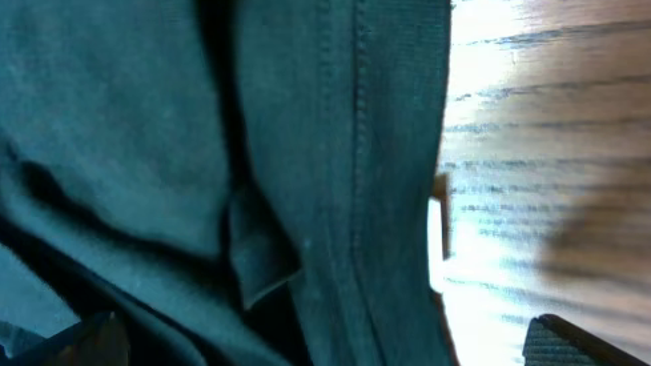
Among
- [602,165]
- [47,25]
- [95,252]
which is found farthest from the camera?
[95,252]

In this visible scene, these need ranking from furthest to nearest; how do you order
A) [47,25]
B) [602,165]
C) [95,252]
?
1. [95,252]
2. [47,25]
3. [602,165]

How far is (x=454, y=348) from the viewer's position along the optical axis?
125mm

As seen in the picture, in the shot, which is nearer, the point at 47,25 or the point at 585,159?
the point at 585,159

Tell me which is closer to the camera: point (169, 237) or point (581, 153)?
point (581, 153)

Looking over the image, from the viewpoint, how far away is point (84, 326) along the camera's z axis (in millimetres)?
81

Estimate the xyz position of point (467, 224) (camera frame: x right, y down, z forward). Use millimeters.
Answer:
(35, 10, 107)

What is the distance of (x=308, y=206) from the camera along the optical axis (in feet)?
0.39

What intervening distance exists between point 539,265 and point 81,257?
0.14 m

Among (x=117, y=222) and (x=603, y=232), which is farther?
(x=117, y=222)

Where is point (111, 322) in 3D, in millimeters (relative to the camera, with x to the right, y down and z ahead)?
(-44, 29, 89)

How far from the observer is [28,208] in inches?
5.78

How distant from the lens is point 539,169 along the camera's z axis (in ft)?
0.31

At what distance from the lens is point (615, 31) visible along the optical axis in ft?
0.26

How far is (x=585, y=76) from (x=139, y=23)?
0.10 meters

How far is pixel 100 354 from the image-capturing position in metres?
0.09

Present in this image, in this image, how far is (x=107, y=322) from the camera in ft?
0.29

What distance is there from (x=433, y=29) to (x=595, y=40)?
0.100ft

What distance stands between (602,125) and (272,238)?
0.281 feet

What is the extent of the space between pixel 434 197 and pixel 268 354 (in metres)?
0.08

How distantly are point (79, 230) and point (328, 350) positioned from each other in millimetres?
91

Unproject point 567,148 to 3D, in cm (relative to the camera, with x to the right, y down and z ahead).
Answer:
(5.1, -0.7, 9.1)

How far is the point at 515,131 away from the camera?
0.09 meters
